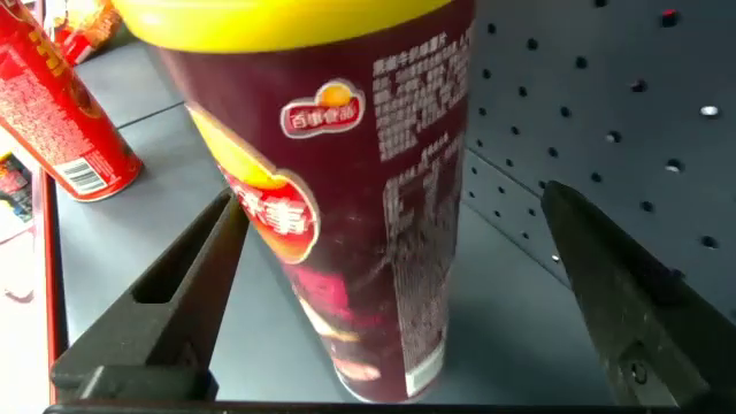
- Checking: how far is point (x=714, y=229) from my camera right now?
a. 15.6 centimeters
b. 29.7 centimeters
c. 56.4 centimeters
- a
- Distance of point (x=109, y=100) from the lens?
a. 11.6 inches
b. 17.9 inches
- b
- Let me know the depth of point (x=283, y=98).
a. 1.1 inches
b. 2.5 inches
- b
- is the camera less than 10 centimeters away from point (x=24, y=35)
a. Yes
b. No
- b
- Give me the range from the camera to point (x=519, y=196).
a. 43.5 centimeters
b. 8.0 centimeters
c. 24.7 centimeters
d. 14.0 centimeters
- c
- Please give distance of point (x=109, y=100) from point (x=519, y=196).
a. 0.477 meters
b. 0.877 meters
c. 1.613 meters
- a
